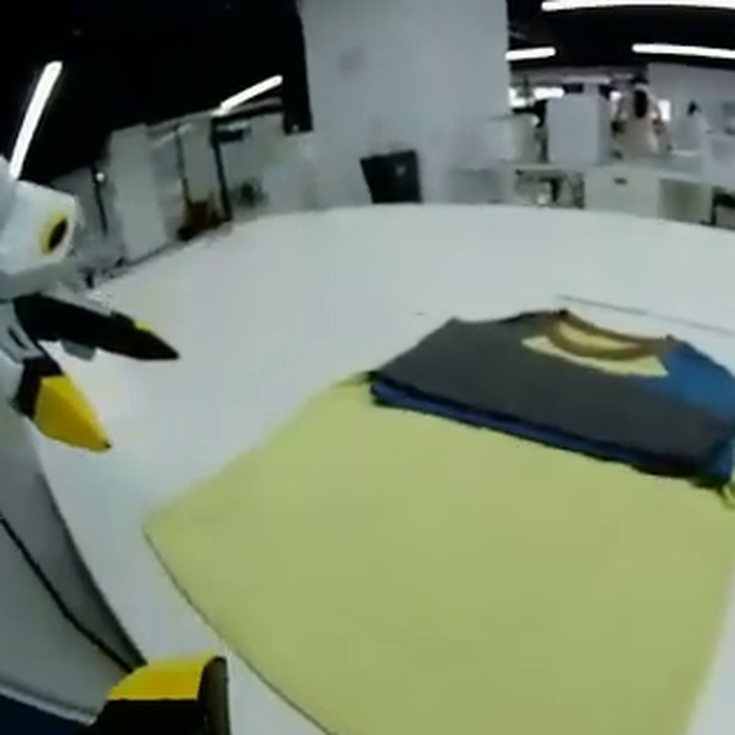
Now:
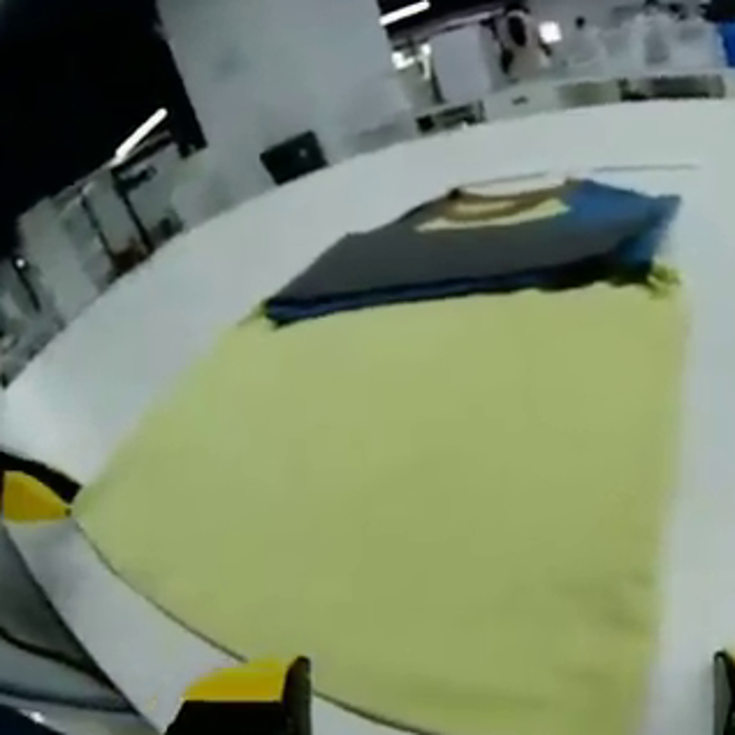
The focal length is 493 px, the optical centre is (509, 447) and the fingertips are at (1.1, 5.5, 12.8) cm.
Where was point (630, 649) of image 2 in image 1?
out of view
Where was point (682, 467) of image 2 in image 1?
[712, 679]
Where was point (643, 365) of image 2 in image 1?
[703, 581]
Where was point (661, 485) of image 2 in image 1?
[694, 692]
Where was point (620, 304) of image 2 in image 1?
[694, 508]
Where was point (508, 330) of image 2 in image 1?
[592, 499]
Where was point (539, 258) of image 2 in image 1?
[639, 437]
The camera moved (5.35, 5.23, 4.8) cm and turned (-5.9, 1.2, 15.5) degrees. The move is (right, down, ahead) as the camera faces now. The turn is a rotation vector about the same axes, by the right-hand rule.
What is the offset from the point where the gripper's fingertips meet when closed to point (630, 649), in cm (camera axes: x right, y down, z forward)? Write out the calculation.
Same point in image 1: out of view, so can't triangulate
Depth ≈ 12.1 cm
Right of the camera ≈ 3.3 cm
Down from the camera ≈ 5.4 cm
Offset = (right, down, depth) - fingertips = (3.3, 5.4, 12.1) - (1.1, 5.5, 12.8) = (2.2, -0.1, -0.7) cm
Would closing now pinch that exact spot? maybe
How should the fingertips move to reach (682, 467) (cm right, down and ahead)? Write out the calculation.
Same point in image 1: (712, 679)
Lens distortion: too large to triangulate
Depth ≈ 16.2 cm
Right of the camera ≈ 6.0 cm
Down from the camera ≈ 0.7 cm
Offset = (right, down, depth) - fingertips = (6.0, 0.7, 16.2) - (1.1, 5.5, 12.8) = (4.9, -4.8, 3.4) cm
Would closing now pinch that exact spot? no
